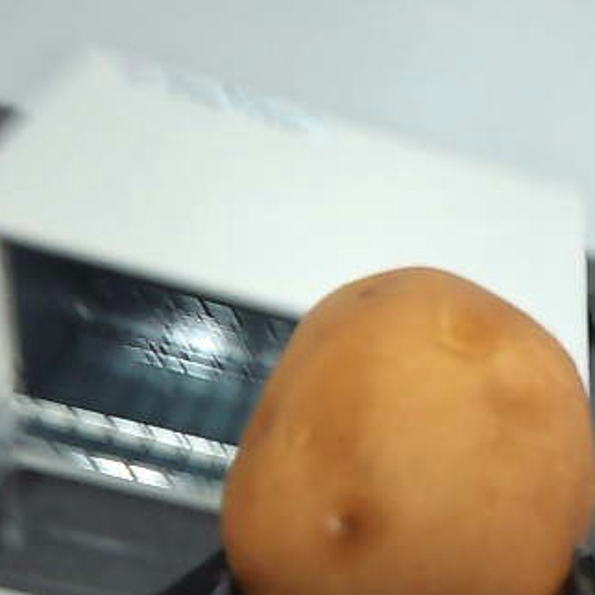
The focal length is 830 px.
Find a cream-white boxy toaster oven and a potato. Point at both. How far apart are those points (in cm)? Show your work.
Cream-white boxy toaster oven: at (135, 244), depth ≈ 44.2 cm
Potato: at (411, 494), depth ≈ 10.5 cm
Difference across the image ≈ 17.6 cm
Depth difference = 44.2 − 10.5 = 33.7 cm
Total distance = √(difference across the image² + depth difference²) = √(17.6² + 33.7²) = 38.0 cm
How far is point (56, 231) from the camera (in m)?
0.432
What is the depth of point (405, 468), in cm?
10.6
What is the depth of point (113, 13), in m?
0.779
